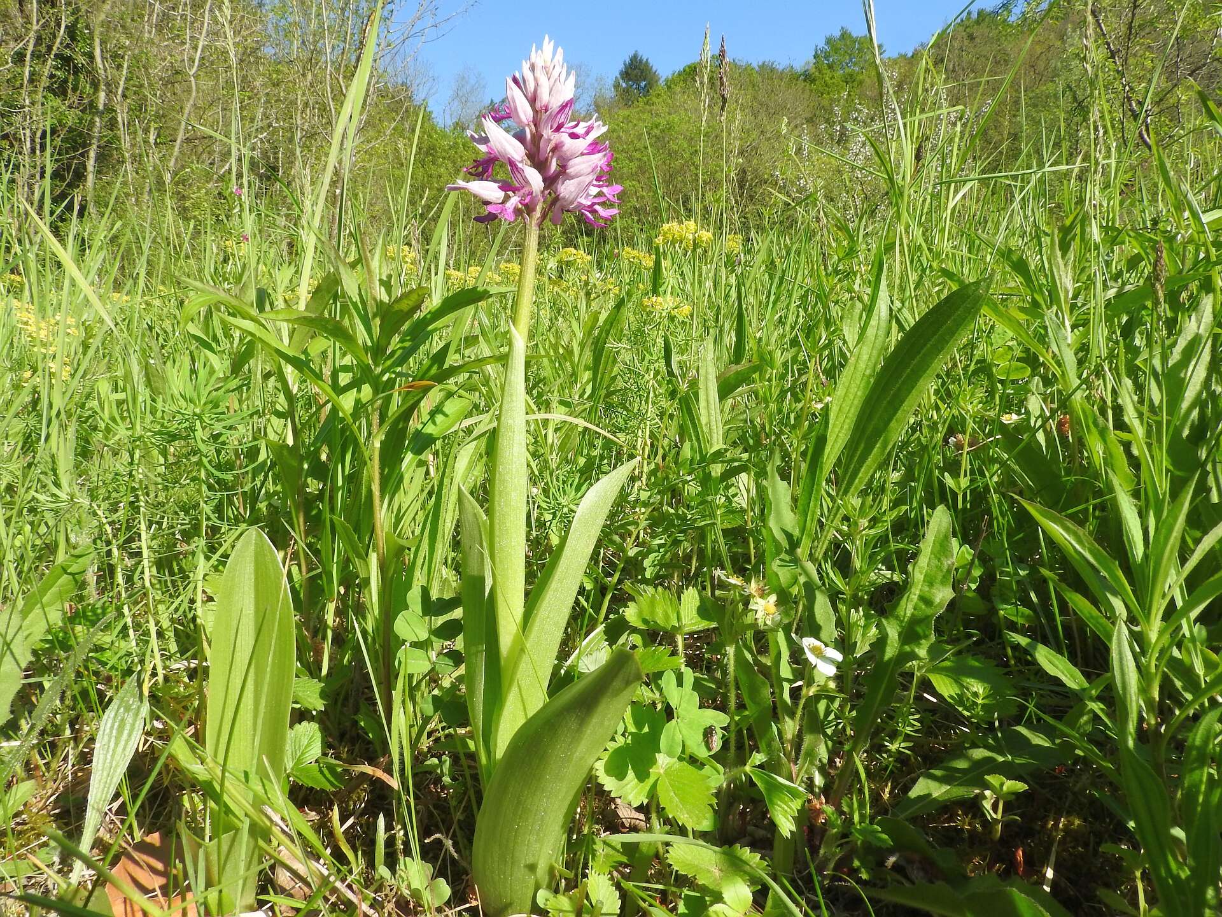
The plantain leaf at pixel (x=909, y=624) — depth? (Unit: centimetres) about 33.5 cm
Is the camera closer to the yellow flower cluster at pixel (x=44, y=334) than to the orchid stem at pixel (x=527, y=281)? no
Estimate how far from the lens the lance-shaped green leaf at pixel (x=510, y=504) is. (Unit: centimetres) about 30.1 cm
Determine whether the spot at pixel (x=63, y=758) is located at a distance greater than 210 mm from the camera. yes
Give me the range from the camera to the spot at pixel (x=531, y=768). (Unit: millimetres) about 284 mm
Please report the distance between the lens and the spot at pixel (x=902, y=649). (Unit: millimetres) about 334 mm
